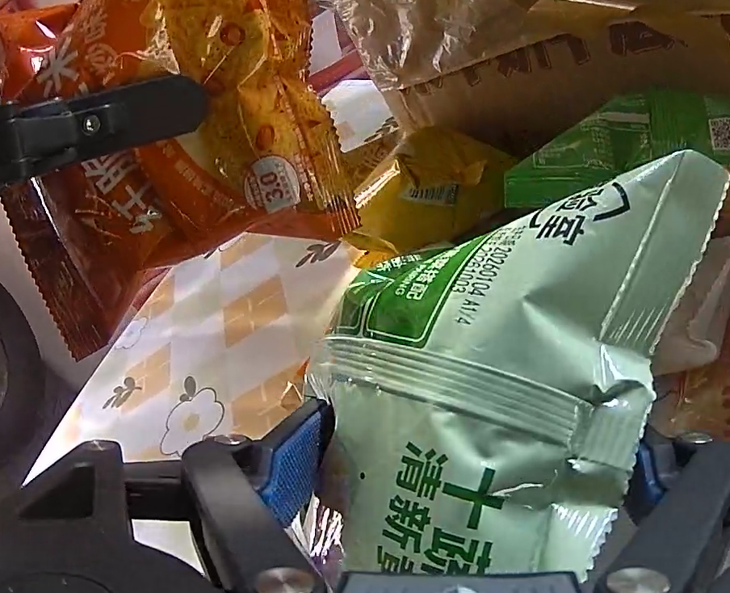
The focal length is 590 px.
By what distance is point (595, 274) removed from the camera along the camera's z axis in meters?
0.099

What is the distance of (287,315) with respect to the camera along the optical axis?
0.413 metres

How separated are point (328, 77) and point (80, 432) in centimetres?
68.7

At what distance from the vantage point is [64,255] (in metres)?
0.187

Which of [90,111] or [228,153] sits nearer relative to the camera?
[90,111]

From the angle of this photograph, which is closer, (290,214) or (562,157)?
(290,214)

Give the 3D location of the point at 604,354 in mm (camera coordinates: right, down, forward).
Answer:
(40, 10, 96)

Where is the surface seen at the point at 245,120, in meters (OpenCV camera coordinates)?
(-0.037, -0.052, 0.176)

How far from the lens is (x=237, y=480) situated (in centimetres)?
8.6

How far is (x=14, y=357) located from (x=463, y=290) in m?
1.389

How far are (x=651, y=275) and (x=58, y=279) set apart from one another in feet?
0.598

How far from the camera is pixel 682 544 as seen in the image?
0.060 metres

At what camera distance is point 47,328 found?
4.335 ft

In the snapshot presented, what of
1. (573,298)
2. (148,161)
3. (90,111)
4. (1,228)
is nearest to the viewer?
(573,298)

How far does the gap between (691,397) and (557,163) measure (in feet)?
0.369

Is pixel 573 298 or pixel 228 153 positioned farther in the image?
pixel 228 153

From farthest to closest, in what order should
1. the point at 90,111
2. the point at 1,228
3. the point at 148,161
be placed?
1. the point at 1,228
2. the point at 148,161
3. the point at 90,111

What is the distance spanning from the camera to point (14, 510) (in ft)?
0.235

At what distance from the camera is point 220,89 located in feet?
0.568

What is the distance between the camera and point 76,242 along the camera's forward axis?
0.186 metres

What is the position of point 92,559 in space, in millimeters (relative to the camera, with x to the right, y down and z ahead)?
(-33, 31, 61)

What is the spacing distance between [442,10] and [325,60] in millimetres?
681

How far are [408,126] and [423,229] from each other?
0.097m
